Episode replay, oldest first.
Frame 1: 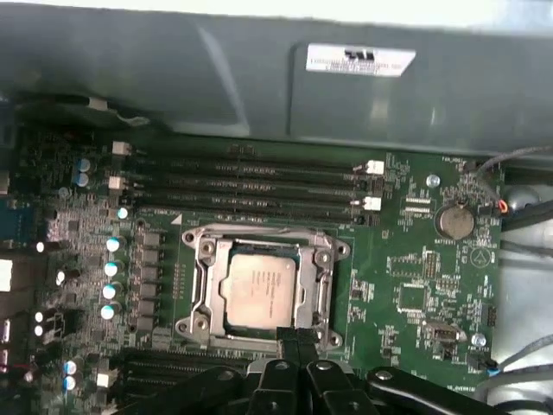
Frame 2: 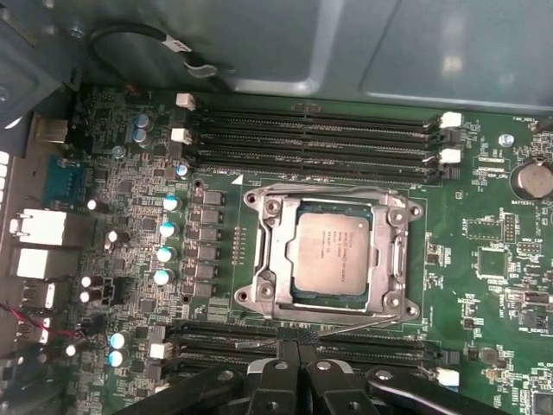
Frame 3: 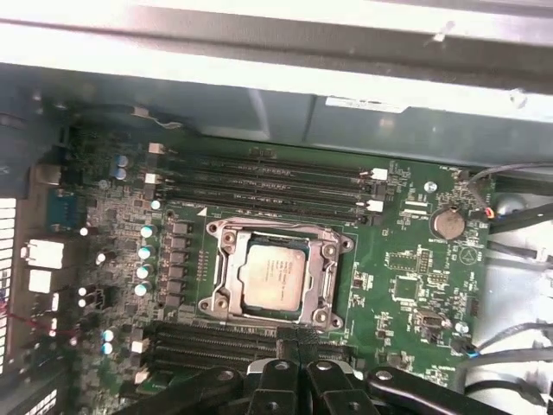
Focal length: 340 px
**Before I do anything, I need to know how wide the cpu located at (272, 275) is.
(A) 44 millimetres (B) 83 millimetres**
A

